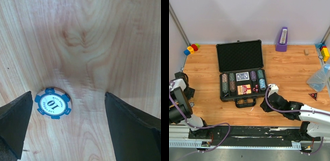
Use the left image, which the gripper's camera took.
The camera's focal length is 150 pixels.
[request] Which side of the fingers is the blue-white chip at (x=53, y=102) on, and how far over? (Unit: centimetres) Tell me briefly.
[reply] 1.6 cm left or so.
